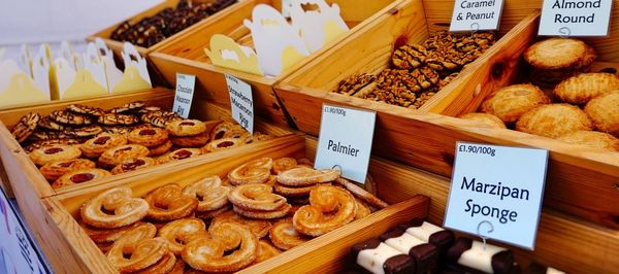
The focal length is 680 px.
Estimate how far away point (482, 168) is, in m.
0.654
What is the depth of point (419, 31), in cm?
105.3
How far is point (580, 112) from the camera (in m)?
0.762
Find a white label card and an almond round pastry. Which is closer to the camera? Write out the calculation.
White label card: pixel (497, 193), depth: about 64.2 cm
Almond round pastry: pixel (554, 121), depth: about 75.6 cm
Depths: 64.2 < 75.6
Closer to the camera: white label card
